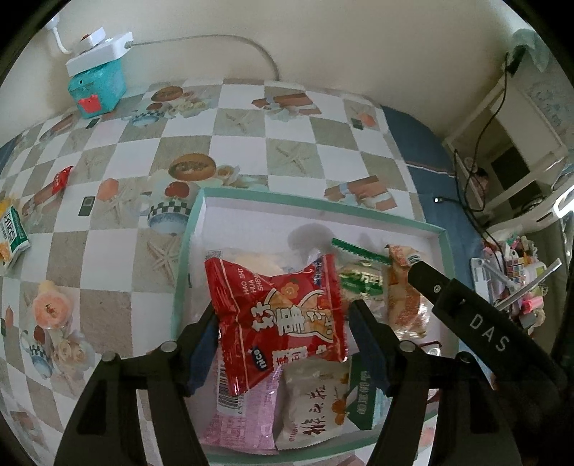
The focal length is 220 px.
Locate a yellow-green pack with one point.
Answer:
(11, 233)

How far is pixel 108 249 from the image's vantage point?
162 mm

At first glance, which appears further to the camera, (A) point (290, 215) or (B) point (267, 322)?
(A) point (290, 215)

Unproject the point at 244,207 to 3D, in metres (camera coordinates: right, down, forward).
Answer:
(-0.038, -0.037, 0.200)

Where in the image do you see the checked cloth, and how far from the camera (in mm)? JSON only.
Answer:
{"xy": [250, 143], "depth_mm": 240}

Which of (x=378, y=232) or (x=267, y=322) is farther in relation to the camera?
(x=378, y=232)

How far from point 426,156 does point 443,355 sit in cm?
34.2

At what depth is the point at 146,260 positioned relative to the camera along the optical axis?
17.0 centimetres

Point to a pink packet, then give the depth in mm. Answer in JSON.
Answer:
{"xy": [240, 419], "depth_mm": 112}

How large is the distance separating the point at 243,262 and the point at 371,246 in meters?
0.143

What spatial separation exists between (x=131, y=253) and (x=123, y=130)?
0.611ft

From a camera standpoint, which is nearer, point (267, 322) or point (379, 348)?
point (379, 348)

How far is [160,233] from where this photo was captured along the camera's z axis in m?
0.182

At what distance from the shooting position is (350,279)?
0.597ft

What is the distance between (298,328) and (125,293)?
158mm

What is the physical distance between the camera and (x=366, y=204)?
24.7 centimetres

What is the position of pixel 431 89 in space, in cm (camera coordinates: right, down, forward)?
(31.4, -33.8, 30.5)

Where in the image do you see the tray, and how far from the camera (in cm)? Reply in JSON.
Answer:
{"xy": [187, 258], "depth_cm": 15.8}

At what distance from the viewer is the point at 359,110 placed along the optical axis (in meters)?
0.313

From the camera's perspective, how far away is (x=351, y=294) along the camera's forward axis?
0.591 ft

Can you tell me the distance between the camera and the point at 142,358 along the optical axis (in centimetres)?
6.6
